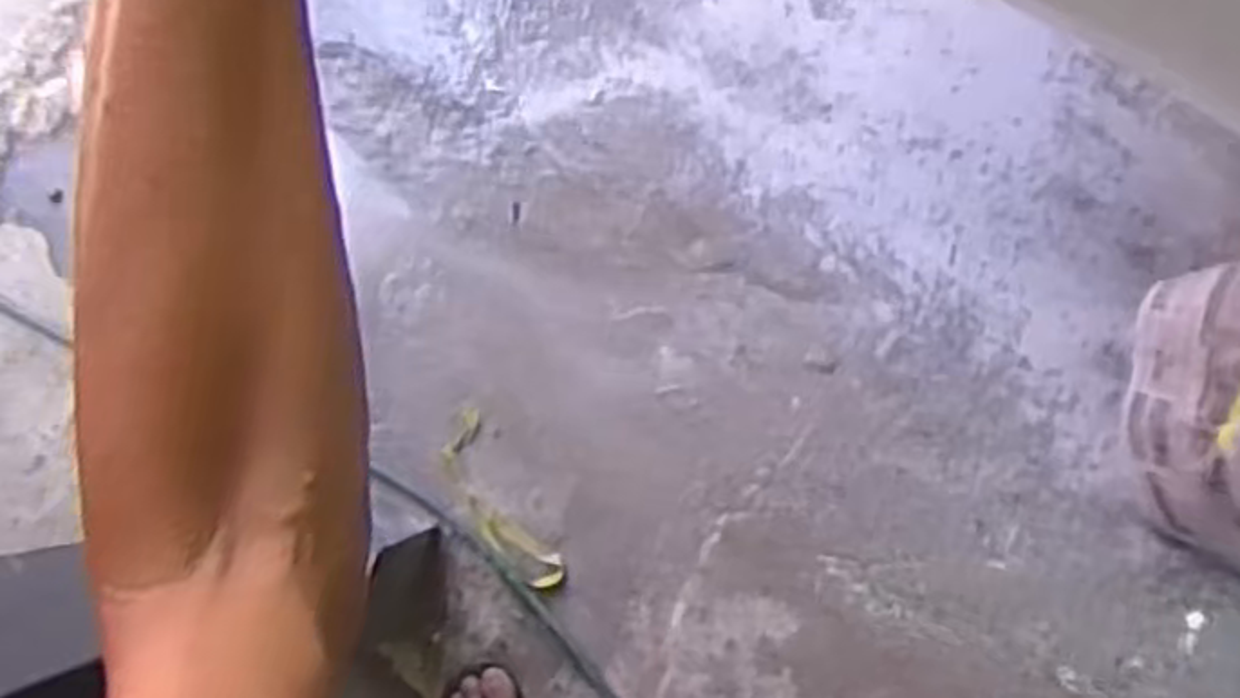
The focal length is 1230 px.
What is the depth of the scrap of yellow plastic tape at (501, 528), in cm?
133.7
